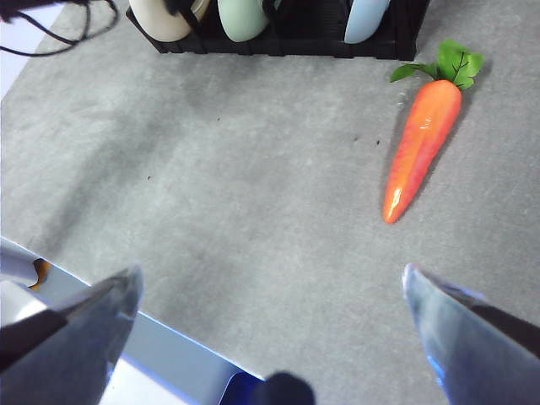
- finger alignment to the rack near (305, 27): Right by 3.7 centimetres and up by 10.3 centimetres.
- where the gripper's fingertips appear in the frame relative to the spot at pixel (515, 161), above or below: Below.
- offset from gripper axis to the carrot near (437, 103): Right by 14.6 centimetres and up by 3.0 centimetres.
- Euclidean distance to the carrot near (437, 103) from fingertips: 28.1 centimetres.
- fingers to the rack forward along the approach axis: 42.0 centimetres.
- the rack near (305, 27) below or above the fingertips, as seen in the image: Above.
